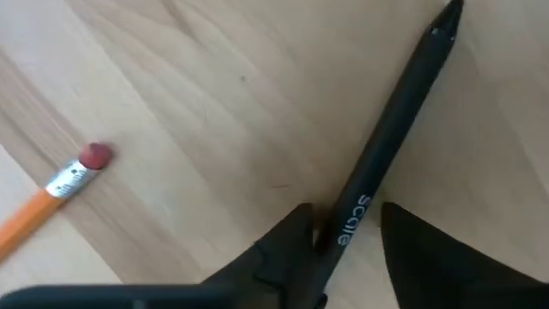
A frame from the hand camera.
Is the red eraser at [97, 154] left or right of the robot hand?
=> left
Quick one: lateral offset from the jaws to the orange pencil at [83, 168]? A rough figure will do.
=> left 3 in
